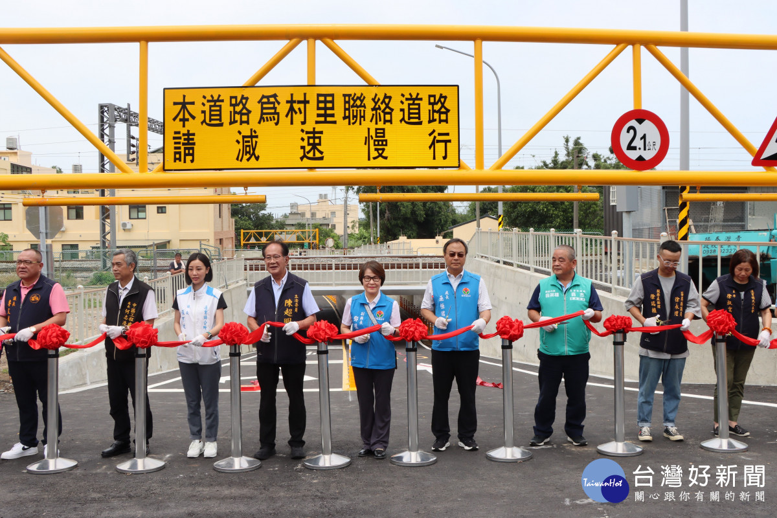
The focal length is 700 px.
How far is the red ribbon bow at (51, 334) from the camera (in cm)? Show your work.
Edge pixels: (27, 340), (66, 340)
Physical size ≈ 34.4 cm
Apparent size = 66 - 27 = 39 px
Distance from the camera = focal length · physical size / apparent size = 700 · 34.4 / 39 = 617.4 cm
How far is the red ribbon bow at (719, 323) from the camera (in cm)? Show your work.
Edge pixels: (706, 322), (736, 322)
Physical size ≈ 26.9 cm
Apparent size = 736 - 706 = 30 px
Distance from the camera = focal length · physical size / apparent size = 700 · 26.9 / 30 = 627.7 cm
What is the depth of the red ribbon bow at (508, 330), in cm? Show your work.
Edge pixels: (496, 328), (523, 328)
Physical size ≈ 24.9 cm
Apparent size = 523 - 496 = 27 px
Distance from the camera = focal length · physical size / apparent size = 700 · 24.9 / 27 = 645.6 cm
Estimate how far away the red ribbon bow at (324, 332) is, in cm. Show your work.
Edge pixels: (306, 331), (338, 331)
Physical size ≈ 27.1 cm
Apparent size = 338 - 306 = 32 px
Distance from the camera = focal length · physical size / apparent size = 700 · 27.1 / 32 = 592.8 cm
